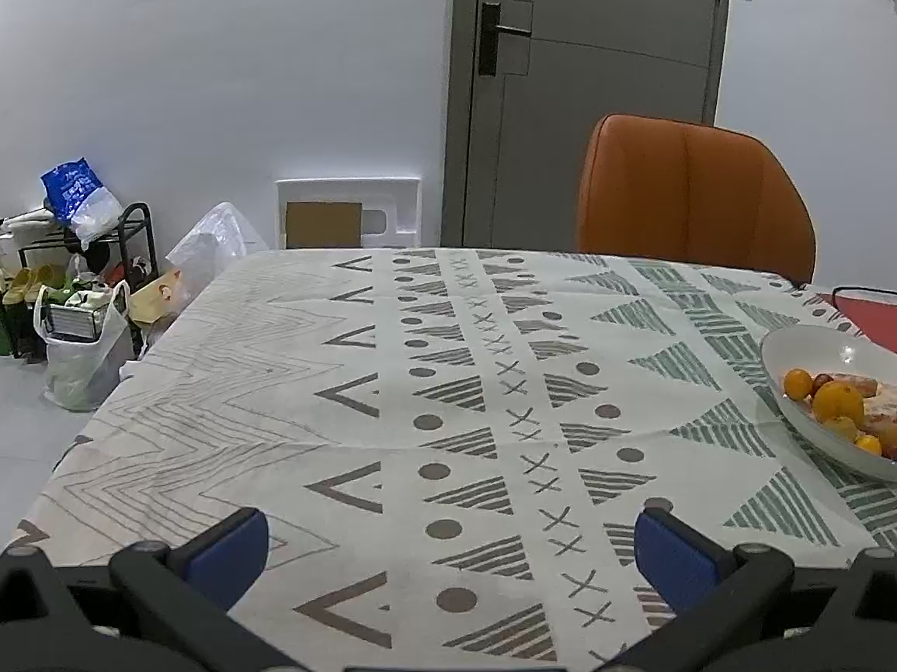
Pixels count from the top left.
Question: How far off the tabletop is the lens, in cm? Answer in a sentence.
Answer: It's 22.2 centimetres up.

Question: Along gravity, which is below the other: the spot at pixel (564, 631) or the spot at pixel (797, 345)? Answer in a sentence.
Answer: It's the spot at pixel (564, 631).

